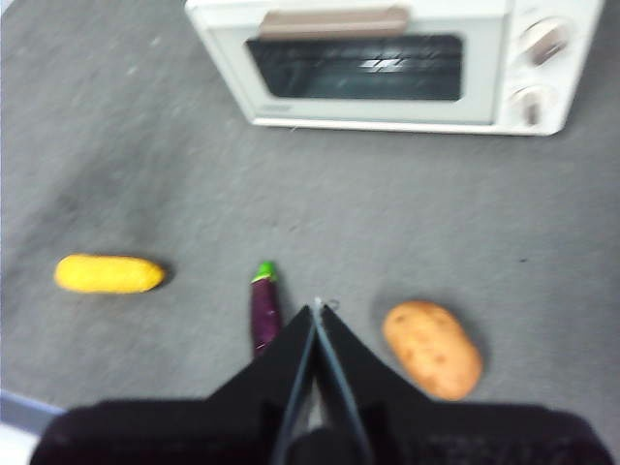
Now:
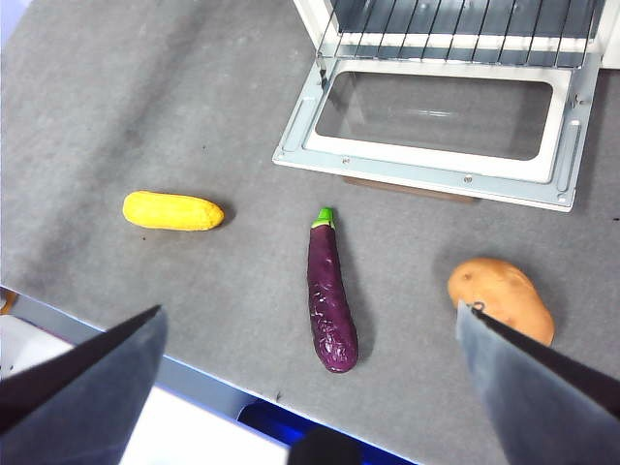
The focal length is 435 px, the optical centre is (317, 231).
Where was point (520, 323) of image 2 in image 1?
[449, 360]
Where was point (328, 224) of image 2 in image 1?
[269, 277]
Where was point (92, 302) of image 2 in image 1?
[19, 377]
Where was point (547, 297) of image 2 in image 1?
[472, 334]
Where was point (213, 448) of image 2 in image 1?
out of view
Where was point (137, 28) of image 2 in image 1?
[71, 97]
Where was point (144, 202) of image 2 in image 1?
[79, 266]
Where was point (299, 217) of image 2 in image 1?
[240, 273]
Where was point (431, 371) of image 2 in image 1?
hidden
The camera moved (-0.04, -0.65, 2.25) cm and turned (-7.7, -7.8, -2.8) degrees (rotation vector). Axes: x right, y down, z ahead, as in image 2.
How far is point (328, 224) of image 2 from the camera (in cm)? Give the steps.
Match in image 1: (269, 277)
Lens distortion: small
Without the rotation = (269, 277) rotated by (7.7, 7.8, 2.8) degrees = (328, 217)
Shift in y = 217 - 224 = -7 px, too small to triangulate
Depth ≈ 45.0 cm
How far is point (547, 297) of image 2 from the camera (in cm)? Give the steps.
Match in image 1: (472, 334)
Lens distortion: small
Without the rotation = (472, 334) rotated by (7.7, 7.8, 2.8) degrees = (534, 287)
Shift in x = 534 - 547 = -13 px
Pixels from centre = 534 - 317 = 217 px
Depth = (focal length × move right - pixels from centre × move ahead) / shift = (435 × (-0.04) - 217 × 2.25) / (-13) = (-17.4 - 488.25) / (-13) = -505.65 / (-13) = 38.9 cm
